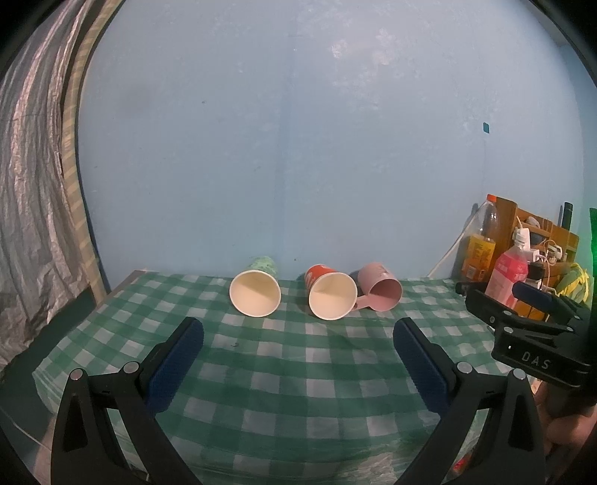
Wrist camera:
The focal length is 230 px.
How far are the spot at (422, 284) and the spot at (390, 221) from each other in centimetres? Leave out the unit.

19

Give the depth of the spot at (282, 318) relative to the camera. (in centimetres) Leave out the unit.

39

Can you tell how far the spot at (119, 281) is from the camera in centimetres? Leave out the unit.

50

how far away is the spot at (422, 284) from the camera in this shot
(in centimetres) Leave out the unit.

53

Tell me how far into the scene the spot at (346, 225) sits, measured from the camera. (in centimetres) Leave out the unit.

50

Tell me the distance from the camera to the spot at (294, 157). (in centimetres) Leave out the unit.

44

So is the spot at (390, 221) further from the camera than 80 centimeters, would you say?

No

